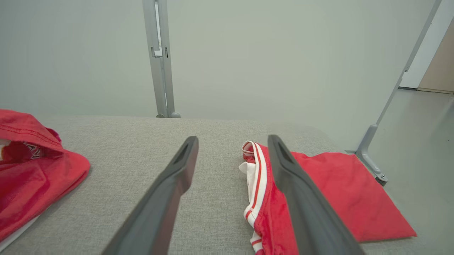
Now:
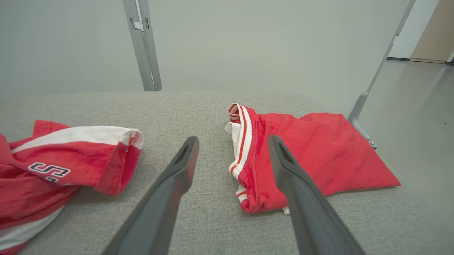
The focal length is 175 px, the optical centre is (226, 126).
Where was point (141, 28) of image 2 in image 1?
[160, 55]
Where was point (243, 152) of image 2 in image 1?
[258, 196]
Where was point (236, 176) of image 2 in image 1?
[251, 223]
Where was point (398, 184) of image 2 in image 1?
[414, 234]
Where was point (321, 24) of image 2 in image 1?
[331, 59]
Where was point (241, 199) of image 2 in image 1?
[256, 249]
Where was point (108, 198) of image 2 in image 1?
hidden
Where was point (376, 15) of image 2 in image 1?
[384, 52]
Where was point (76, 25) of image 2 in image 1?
[100, 50]
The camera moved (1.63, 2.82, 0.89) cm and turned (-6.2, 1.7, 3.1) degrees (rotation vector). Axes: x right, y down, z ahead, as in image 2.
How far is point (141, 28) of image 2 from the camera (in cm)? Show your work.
In image 1: (160, 55)
Lens distortion: small
With the camera's turn undone = (160, 55) rotated by (6.2, -1.7, -3.1) degrees = (146, 35)
Disparity in y = 35 - 28 = 7 px, too small to triangulate
Depth ~ 60.4 cm
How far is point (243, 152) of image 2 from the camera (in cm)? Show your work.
In image 1: (258, 196)
Lens distortion: small
With the camera's turn undone = (258, 196) rotated by (6.2, -1.7, -3.1) degrees = (255, 173)
Disparity in y = 173 - 152 = 21 px
Pixels from centre = 173 - 126 = 47 px
Depth = (focal length * move down - pixels from centre * move ahead) / disparity = (175 * 2.82 - 47 * 0.89) / 21 = (493.5 - 41.83) / 21 = 451.67 / 21 = 21.5 cm
